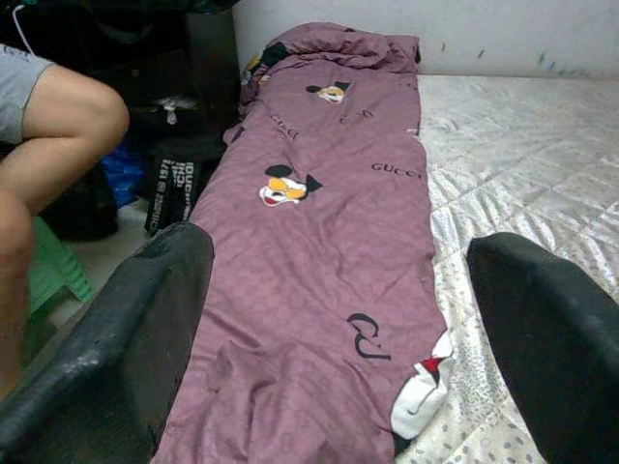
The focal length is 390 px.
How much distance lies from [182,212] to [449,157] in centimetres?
74.3

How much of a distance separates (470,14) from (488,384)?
3.765ft

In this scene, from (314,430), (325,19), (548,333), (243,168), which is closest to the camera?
(548,333)

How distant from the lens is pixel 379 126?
917 mm

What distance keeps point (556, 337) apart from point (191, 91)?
1127mm

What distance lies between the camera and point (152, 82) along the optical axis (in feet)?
3.420

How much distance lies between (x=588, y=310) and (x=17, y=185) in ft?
3.084

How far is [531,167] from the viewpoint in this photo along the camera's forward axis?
83.2 cm

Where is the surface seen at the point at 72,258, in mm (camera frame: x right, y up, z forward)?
(-619, -73, 1005)

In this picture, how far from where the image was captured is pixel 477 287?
0.331ft

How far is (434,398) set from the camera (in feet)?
1.343

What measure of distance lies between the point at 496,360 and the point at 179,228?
8.0 cm

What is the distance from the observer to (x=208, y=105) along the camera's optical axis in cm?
112.5

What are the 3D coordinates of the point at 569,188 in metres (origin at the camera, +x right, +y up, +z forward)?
(0.511, 0.084, 0.770)

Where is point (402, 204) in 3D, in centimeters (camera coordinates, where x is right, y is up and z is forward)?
(16.4, 4.6, 69.9)

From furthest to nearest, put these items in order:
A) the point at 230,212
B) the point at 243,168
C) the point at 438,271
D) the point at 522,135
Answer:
the point at 522,135
the point at 243,168
the point at 230,212
the point at 438,271

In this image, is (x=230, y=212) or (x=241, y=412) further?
(x=230, y=212)

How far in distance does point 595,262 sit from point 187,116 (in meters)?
1.019

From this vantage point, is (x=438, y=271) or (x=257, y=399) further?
(x=438, y=271)

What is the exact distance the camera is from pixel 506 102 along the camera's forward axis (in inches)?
43.36

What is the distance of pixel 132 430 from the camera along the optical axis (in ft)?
0.204

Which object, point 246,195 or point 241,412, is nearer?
point 241,412

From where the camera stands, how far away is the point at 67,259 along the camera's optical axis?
990 mm
